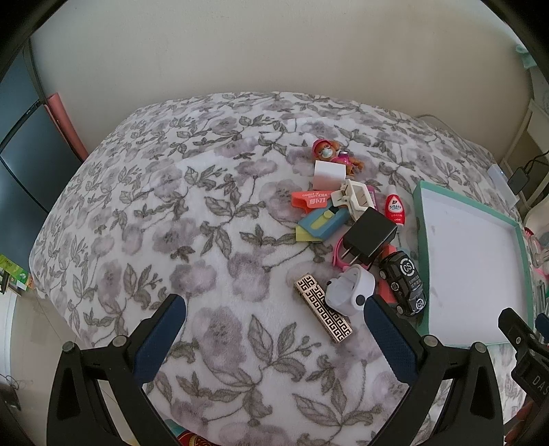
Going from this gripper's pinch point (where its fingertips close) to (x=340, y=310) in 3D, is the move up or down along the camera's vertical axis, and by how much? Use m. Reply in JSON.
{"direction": "down", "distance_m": 0.035}

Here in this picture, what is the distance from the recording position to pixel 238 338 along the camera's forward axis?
0.672ft

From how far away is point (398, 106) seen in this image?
425 millimetres

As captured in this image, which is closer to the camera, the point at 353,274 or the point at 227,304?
the point at 353,274

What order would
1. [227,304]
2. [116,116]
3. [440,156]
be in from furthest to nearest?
[116,116] → [440,156] → [227,304]

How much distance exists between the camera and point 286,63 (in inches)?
16.87

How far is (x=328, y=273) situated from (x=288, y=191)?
0.13 m

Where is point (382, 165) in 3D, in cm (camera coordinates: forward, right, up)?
(30.0, 17.9, 11.6)

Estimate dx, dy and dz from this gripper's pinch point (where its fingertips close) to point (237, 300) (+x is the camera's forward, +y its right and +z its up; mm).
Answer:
(96, -41, -38)

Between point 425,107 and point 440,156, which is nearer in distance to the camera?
point 440,156

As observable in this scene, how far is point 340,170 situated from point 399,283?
16.1cm

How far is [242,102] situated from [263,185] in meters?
0.32

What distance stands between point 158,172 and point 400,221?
1.329 ft

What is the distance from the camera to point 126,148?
435mm

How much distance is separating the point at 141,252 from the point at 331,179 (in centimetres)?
29.0

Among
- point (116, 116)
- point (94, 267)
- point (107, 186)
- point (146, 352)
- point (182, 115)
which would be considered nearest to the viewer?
point (146, 352)

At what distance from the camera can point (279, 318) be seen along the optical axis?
8.42 inches

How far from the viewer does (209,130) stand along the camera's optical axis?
41.0cm

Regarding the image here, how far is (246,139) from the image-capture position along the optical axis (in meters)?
0.35

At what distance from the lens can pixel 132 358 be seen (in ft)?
0.18

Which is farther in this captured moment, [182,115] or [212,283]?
[182,115]

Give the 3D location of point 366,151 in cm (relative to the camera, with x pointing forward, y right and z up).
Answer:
(33.6, 16.9, 15.4)

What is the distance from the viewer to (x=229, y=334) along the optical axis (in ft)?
0.68

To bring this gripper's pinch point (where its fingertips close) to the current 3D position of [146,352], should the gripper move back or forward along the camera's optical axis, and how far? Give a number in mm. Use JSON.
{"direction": "back", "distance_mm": 68}

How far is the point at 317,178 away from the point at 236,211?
0.393 ft

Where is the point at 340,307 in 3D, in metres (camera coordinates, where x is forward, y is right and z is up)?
(0.180, 0.061, -0.066)

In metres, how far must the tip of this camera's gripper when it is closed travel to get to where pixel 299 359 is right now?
0.11
